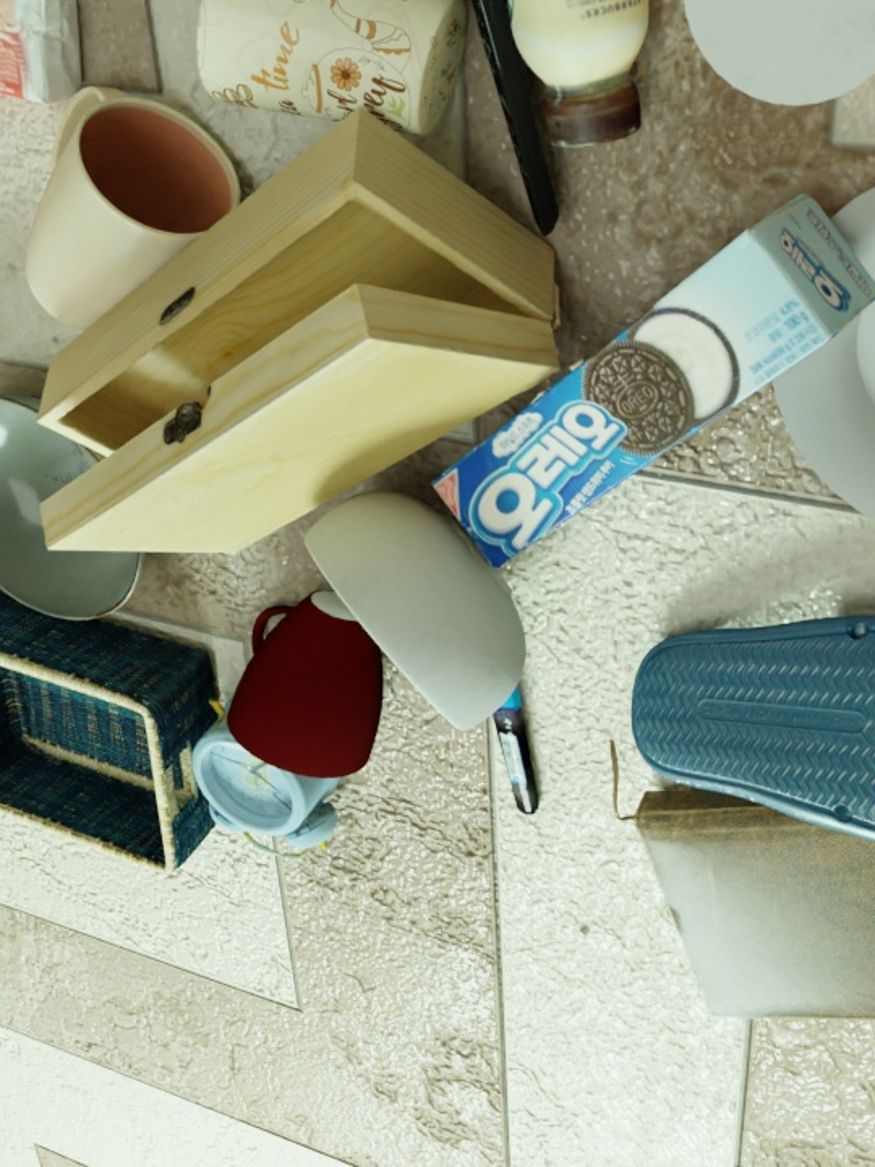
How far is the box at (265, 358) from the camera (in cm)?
71.0
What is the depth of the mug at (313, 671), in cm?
86.3
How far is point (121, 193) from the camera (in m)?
0.71
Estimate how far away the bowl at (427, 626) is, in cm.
76.2
